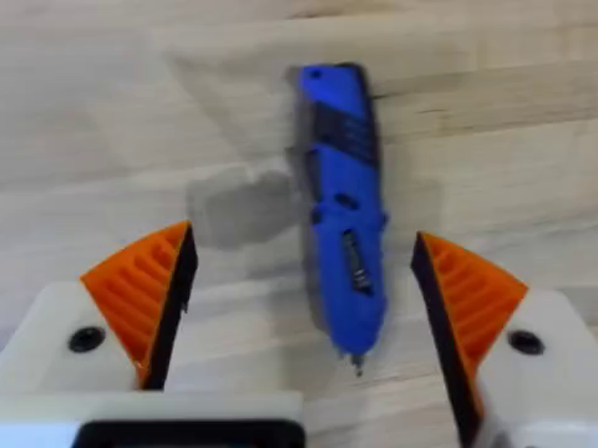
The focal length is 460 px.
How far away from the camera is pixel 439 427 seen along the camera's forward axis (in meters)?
0.40

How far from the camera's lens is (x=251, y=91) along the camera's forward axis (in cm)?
31.8

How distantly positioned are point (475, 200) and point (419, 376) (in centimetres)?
15.5

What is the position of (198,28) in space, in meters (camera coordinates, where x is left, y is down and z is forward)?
(0.067, -0.132, 0.304)

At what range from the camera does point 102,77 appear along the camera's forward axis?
301 mm

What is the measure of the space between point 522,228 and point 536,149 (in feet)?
0.21

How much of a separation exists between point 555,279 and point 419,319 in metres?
0.12

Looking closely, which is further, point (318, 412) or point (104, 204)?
point (318, 412)

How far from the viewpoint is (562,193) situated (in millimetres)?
375

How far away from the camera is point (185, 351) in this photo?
34.8 cm

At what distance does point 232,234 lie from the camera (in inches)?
13.24

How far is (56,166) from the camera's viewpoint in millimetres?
307

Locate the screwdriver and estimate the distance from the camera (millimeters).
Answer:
[345,230], 308 millimeters

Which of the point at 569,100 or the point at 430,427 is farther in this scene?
the point at 430,427

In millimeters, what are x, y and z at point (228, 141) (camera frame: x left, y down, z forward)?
(50, -59, 323)

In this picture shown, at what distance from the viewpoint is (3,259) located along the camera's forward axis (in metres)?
0.31

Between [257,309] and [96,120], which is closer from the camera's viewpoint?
[96,120]

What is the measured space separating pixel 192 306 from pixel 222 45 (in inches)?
7.45
